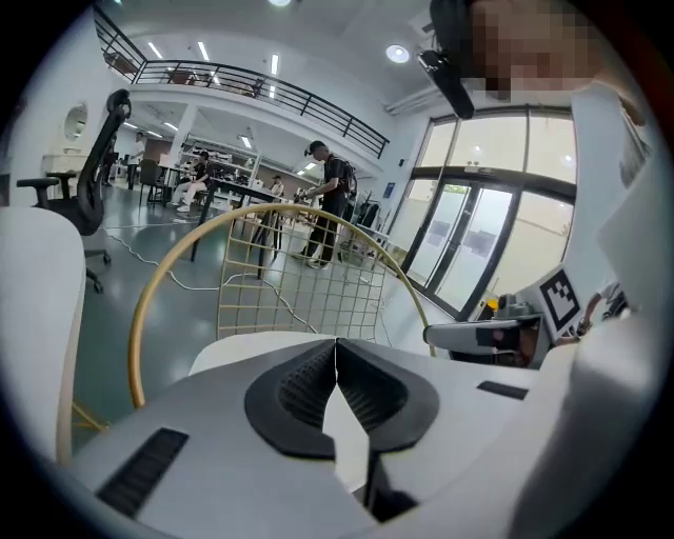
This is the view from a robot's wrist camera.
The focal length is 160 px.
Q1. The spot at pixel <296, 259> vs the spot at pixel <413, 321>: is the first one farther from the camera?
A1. yep

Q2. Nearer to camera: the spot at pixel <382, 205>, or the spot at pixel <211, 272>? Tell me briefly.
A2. Looks like the spot at pixel <211, 272>.

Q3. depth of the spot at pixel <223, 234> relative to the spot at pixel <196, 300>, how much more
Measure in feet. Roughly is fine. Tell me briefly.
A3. 4 feet behind.

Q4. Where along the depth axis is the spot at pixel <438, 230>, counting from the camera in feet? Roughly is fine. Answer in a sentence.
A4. It's roughly 9 feet from the lens.

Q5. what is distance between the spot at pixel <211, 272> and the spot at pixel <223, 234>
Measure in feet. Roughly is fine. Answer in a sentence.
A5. That's roughly 4 feet.

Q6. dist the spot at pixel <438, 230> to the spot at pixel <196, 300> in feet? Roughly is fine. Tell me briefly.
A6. Around 12 feet, point to point.

